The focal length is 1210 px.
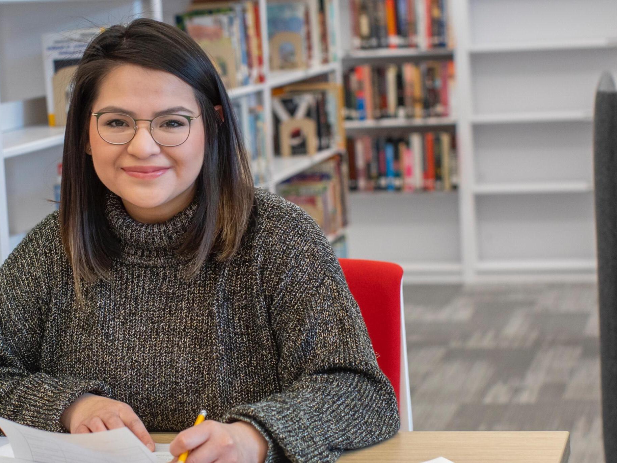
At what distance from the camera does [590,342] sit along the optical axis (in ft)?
14.0

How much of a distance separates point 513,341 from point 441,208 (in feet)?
4.36

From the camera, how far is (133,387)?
4.58ft

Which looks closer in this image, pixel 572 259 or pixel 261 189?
pixel 261 189

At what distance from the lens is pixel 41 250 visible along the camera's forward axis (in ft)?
4.77

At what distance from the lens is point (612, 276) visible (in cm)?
163

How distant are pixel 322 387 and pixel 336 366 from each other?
0.04 meters

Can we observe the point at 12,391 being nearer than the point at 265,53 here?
Yes

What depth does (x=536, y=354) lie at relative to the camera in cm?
412

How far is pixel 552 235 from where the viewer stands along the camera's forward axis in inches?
215

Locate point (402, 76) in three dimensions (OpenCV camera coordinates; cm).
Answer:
(40, -66, 518)

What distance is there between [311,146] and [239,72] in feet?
2.15

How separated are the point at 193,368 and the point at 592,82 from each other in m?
4.12

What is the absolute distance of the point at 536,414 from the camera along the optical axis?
11.2 ft

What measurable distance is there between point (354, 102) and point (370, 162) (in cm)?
27

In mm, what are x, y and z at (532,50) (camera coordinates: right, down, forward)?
(933, -758, 5181)

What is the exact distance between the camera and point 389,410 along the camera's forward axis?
1.31m

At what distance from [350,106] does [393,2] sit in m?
0.48

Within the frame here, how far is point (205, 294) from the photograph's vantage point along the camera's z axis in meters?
1.40

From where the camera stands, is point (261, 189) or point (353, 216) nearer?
point (261, 189)

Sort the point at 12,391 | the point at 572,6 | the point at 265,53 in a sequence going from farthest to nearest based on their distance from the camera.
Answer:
the point at 572,6
the point at 265,53
the point at 12,391

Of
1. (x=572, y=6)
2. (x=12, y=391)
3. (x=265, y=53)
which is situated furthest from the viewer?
(x=572, y=6)

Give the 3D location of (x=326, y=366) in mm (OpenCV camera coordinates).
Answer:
(19, 145, 1314)
